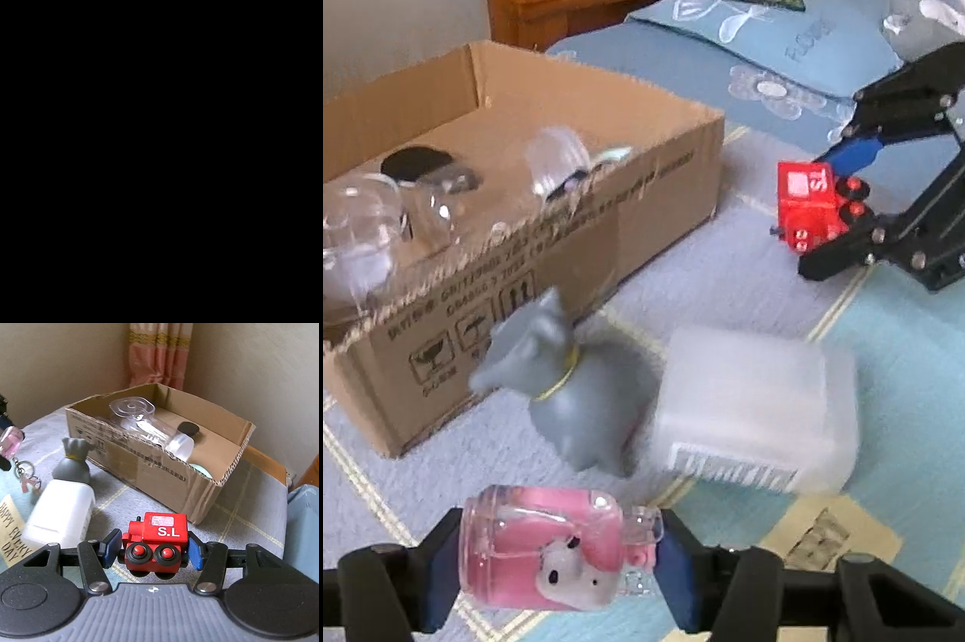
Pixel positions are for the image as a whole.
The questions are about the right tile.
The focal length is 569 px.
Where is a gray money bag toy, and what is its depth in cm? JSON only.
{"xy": [570, 402], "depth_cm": 22.2}
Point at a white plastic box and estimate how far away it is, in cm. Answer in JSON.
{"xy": [753, 417], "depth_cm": 21.9}
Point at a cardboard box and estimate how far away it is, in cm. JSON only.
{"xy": [481, 306], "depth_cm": 23.6}
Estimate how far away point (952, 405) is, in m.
0.254
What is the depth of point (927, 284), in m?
0.197
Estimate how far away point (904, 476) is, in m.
0.233
